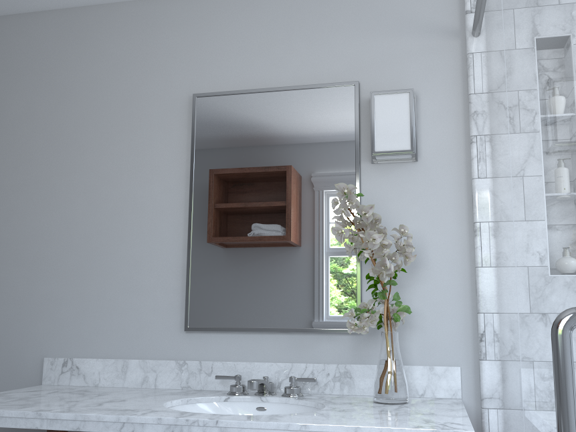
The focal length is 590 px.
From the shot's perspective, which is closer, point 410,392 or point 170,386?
point 410,392

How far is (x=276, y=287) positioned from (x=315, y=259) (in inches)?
7.3

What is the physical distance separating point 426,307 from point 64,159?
1.66 m

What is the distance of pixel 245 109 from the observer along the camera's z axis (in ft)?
7.96

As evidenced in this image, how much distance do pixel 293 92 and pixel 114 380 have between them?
1.35 meters

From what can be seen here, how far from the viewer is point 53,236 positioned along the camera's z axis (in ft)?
8.40

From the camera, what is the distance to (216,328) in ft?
7.53

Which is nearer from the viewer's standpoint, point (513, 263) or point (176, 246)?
point (176, 246)

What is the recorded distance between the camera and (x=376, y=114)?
7.32 ft

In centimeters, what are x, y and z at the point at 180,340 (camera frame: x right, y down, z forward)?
(-42, 49, 235)

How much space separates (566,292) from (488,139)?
3.93 ft

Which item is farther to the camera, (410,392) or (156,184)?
(156,184)

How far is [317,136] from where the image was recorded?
2.34m

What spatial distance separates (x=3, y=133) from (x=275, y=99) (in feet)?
4.18

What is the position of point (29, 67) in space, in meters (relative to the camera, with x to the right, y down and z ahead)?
(-1.18, -0.68, 2.74)

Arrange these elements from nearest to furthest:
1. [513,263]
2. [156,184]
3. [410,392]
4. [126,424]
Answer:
[126,424] < [410,392] < [156,184] < [513,263]

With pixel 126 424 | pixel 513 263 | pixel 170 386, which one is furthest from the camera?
pixel 513 263

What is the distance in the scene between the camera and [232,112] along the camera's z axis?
244 centimetres

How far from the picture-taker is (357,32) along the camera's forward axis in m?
2.40

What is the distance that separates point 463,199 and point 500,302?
85cm

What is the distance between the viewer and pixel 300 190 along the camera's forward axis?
2313 millimetres

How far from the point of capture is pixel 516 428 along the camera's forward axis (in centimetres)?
235

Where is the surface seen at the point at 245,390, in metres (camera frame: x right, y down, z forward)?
(-0.16, 0.66, 2.24)
